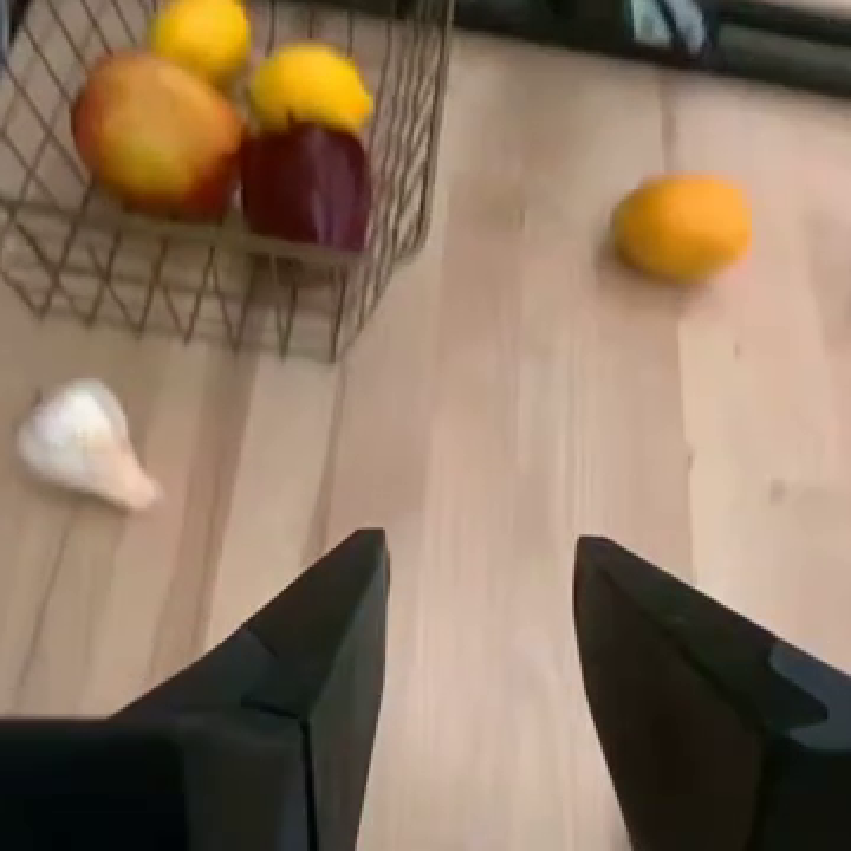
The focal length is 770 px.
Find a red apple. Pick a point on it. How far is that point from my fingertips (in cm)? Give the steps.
Where the fingertips would meet: pixel (492, 559), depth ≈ 10.9 cm
Red apple: pixel (157, 128), depth ≈ 37.5 cm
Forward = object depth − fingertip depth = 37.5 − 10.9 = 26.6 cm
Right of the fingertips ≈ -14.0 cm
Down from the fingertips ≈ -16.7 cm
Total distance = √(forward² + right² + down²) = √(26.6² + (-14.0)² + (-16.7)²) = 34.4 cm
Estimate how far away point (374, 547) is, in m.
0.099
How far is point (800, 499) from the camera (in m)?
0.416
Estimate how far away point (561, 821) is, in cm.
33.3
